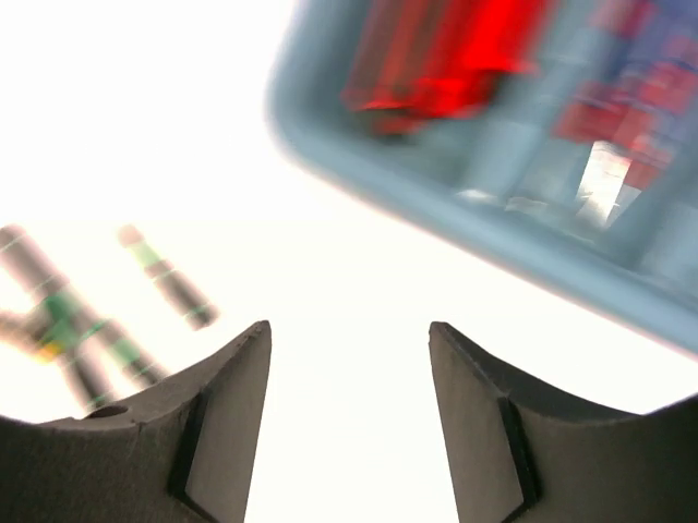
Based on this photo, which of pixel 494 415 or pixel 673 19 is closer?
pixel 494 415

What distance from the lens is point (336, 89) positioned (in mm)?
274

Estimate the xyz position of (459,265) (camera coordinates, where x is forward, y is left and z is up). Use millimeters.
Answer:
(312, -77, -1)

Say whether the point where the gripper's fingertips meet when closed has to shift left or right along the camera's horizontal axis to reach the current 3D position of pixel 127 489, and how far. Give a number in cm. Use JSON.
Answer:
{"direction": "left", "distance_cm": 2.9}

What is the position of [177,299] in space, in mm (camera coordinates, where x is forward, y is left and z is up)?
(323, 134, -26)

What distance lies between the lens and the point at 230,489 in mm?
100

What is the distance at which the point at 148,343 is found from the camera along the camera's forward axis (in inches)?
12.95

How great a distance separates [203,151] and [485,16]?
8.00 inches

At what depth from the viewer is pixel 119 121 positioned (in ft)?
1.004

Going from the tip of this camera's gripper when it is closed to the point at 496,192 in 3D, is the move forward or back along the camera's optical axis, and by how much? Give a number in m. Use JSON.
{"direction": "forward", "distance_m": 0.097}

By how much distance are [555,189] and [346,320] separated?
170 millimetres

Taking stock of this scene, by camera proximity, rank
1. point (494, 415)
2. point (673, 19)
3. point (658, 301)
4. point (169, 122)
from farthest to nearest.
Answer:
point (169, 122) → point (673, 19) → point (658, 301) → point (494, 415)

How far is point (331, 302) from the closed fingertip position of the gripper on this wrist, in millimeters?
172

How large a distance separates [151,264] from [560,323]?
0.308 m

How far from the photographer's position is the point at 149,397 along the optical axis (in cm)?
8.5

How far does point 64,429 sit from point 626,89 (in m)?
0.316

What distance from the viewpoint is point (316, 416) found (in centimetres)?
33.3

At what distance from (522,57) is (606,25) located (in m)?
0.049

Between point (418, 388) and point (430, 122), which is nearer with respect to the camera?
point (430, 122)

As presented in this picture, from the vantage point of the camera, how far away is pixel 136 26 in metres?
0.297

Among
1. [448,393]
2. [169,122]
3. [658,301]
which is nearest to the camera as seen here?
[448,393]

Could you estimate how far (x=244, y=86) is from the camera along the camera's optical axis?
11.82 inches

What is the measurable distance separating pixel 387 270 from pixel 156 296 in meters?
0.176

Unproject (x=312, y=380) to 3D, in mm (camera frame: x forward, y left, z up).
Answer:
(329, 32, -89)

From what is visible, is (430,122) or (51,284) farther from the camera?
(51,284)

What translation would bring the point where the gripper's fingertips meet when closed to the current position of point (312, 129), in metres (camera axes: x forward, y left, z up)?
(0.127, 0.025, 0.110)

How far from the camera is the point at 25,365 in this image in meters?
0.336
